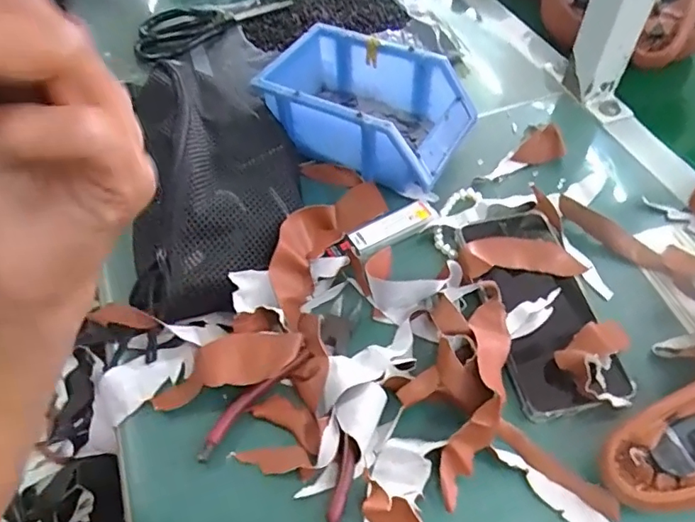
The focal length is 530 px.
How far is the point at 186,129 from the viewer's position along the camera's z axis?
431mm

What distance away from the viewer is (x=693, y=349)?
0.383m

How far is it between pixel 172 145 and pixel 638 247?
384 millimetres

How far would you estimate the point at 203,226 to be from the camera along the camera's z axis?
402 mm

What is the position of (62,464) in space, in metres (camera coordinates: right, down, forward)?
(-0.434, 0.310, 0.809)

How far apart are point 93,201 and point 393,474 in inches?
9.80

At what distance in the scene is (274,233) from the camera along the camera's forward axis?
16.26 inches

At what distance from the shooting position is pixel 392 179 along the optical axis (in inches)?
19.17

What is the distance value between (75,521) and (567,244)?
780mm

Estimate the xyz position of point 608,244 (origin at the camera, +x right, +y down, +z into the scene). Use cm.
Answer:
(21.9, -1.4, 44.6)

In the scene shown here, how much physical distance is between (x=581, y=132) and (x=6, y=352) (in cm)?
57.2

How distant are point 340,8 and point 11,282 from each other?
575 millimetres

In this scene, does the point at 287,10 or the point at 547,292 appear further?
the point at 287,10

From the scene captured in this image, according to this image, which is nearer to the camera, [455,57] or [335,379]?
[335,379]

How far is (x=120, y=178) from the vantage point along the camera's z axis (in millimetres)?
165

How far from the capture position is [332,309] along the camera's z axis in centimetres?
40.4

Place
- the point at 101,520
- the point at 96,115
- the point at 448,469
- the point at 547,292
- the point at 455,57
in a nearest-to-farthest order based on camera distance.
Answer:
the point at 96,115 < the point at 448,469 < the point at 547,292 < the point at 455,57 < the point at 101,520

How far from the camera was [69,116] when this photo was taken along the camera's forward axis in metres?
0.144

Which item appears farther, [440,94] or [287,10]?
[287,10]

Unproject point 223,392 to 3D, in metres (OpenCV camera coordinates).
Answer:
(-0.085, 0.090, 0.363)

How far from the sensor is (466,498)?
12.83 inches

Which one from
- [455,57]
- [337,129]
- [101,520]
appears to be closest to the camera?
[337,129]

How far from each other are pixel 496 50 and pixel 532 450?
514mm
